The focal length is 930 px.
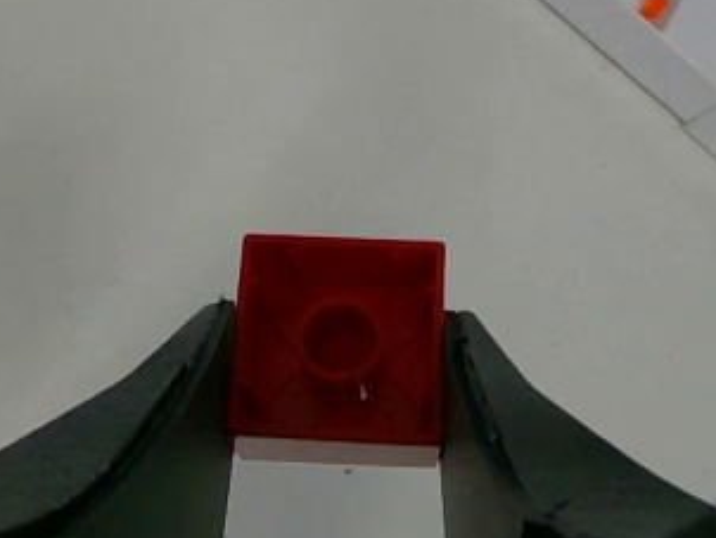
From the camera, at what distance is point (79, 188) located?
38.9 cm

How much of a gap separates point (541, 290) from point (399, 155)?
9.7 cm

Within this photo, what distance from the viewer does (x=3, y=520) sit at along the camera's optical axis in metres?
0.07

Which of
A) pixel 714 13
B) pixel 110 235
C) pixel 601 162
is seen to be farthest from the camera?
pixel 714 13

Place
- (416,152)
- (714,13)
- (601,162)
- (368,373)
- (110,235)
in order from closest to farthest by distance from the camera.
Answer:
(368,373) → (110,235) → (416,152) → (601,162) → (714,13)

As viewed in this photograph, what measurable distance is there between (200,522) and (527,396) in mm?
42

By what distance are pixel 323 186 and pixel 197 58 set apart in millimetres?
82

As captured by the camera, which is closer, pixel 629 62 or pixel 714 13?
pixel 629 62

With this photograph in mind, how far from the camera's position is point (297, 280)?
0.478 feet

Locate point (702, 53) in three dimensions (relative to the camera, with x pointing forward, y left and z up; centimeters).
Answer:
(53.7, -20.4, 12.8)

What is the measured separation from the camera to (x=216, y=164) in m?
0.41

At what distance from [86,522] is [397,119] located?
397 millimetres

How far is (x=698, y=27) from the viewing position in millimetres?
540

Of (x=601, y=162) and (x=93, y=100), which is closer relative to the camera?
(x=93, y=100)

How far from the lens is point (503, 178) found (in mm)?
468

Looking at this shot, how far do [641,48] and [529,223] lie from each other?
0.395 feet

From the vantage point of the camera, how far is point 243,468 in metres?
0.39

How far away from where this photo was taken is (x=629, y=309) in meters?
0.48

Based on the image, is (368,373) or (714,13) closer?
(368,373)

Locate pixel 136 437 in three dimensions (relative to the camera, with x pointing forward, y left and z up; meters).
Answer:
(0.093, 0.022, -0.016)

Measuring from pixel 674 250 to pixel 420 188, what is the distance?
0.496ft

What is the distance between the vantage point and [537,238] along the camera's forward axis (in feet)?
1.53

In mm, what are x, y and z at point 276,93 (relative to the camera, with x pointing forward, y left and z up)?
(433, 38, 83)
